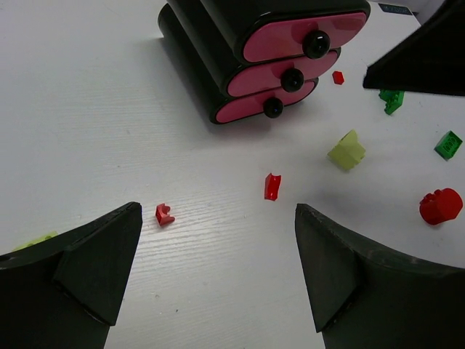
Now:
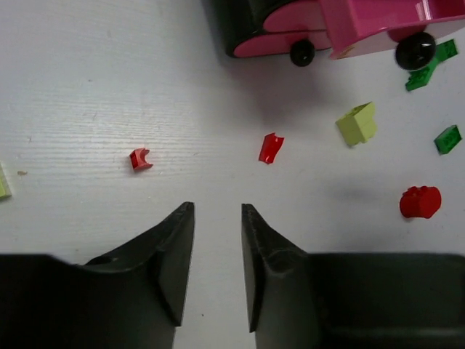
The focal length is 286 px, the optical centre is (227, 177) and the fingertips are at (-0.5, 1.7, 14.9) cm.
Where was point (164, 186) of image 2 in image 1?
[187, 234]
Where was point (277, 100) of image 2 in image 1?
[266, 148]
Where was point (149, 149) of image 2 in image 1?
[170, 207]
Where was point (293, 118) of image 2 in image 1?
[284, 159]
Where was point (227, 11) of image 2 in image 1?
[203, 91]
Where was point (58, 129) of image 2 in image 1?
[99, 205]
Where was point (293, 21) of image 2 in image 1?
[254, 85]
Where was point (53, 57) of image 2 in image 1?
[92, 157]
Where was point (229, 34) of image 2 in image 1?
[209, 106]
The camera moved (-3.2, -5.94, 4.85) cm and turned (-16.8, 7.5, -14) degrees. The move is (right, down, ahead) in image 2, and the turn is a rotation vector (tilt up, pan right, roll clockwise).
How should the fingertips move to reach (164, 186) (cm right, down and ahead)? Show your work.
Match in image 1: (187, 234)
Lens distortion: small
With the camera's turn undone = (187, 234) rotated by (16.8, -7.5, 14) degrees = (146, 134)
Parallax in y = 134 − 186 = -52 px
Pixels from centre = 134 − 177 = -43 px
Depth = (focal length × move down − pixels from centre × move ahead) / parallax = (286 × (-5.94) − (-43) × 4.85) / (-52) = (-1698.84 − (-208.55)) / (-52) = -1490.29 / (-52) = 28.7 cm
Right of the camera = (x − centre x) × depth / focal length = (164 − 227) × 28.7 / 286 = -6.3 cm
Down from the camera = (y − centre y) × depth / focal length = (186 − 177) × 28.7 / 286 = 0.9 cm
Offset = (right, down, depth) − fingertips = (-6.3, 0.9, 28.7) − (-0.5, 1.7, 14.9) = (-5.8, -0.8, 13.8) cm
Would closing now pinch that exact spot? no
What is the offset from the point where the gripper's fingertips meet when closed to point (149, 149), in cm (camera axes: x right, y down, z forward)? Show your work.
Match in image 1: (170, 207)
Lens distortion: small
With the camera's turn undone = (170, 207) rotated by (16.8, -7.5, 14) degrees = (133, 102)
Parallax in y = 102 − 149 = -47 px
Pixels from centre = 102 − 177 = -75 px
Depth = (focal length × move down − pixels from centre × move ahead) / parallax = (286 × (-5.94) − (-75) × 4.85) / (-47) = (-1698.84 − (-363.75)) / (-47) = -1335.09 / (-47) = 28.4 cm
Right of the camera = (x − centre x) × depth / focal length = (149 − 227) × 28.4 / 286 = -7.7 cm
Down from the camera = (y − centre y) × depth / focal length = (149 − 177) × 28.4 / 286 = -2.8 cm
Offset = (right, down, depth) − fingertips = (-7.7, -2.8, 28.4) − (-0.5, 1.7, 14.9) = (-7.2, -4.5, 13.5) cm
Would closing now pinch that exact spot? no
